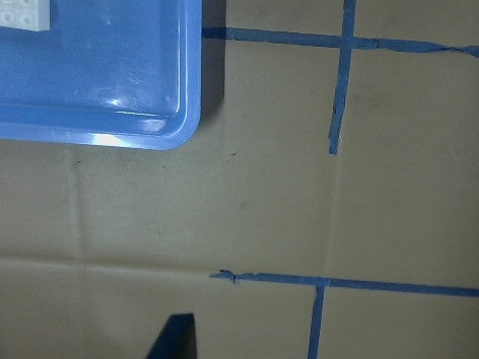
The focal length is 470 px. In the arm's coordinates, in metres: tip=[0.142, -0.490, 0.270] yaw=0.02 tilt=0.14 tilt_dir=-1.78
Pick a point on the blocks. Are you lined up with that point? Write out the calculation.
Blocks: at (11, 8)
Going straight down, the gripper lands at: (324, 141)
Gap right in the picture: about -0.254 m
Gap up in the picture: about 0.122 m
Picture right, in the arm's axes = (cos(yaw), sin(yaw)) = (cos(0.02), sin(0.02)) = (1.000, 0.020)
Picture up, in the arm's axes = (-sin(yaw), cos(yaw)) = (-0.020, 1.000)
Move = gap right * picture right + gap up * picture up = -0.254 * (1.000, 0.020) + 0.122 * (-0.020, 1.000) = (-0.256, 0.117) m
Goal = tip + move = (0.142, -0.490) + (-0.256, 0.117) = (-0.114, -0.373) m
Length of the move = sqrt((-0.256)^2 + 0.117^2) = 0.281 m
Lined up (within 0.02 m)? 0.281 >= 0.02, so no
